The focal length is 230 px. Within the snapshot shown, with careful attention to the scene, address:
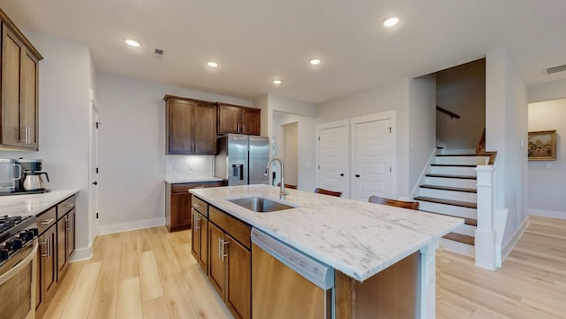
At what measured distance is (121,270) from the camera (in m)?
2.58

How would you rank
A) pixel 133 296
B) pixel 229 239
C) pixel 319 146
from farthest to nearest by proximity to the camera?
pixel 319 146
pixel 133 296
pixel 229 239

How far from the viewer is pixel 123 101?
3942 mm

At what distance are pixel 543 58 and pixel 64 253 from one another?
6.29 meters

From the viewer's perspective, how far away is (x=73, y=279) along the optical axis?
7.71 feet

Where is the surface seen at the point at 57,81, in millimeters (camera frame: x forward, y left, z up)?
(2671, 2586, 897)

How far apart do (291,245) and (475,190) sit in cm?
397

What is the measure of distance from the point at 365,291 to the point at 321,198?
1218 millimetres

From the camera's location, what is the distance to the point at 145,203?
13.5 feet

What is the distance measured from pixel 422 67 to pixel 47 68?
15.9 ft

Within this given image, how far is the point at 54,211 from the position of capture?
202cm

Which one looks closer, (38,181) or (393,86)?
(38,181)

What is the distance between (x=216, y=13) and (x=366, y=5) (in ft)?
4.54

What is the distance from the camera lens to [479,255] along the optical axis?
106 inches

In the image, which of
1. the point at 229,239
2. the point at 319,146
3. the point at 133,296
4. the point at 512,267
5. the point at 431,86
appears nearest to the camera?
the point at 229,239

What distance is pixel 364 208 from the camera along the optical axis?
168 cm

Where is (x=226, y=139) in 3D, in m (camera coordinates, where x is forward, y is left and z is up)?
(4.30, 1.04, 0.36)

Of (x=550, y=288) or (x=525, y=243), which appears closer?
(x=550, y=288)

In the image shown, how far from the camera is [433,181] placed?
4.26 metres

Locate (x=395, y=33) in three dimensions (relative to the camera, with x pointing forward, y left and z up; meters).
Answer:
(2.56, -1.23, 1.38)

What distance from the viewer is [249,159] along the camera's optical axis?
4509 millimetres

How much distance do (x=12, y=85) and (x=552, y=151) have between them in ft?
27.9
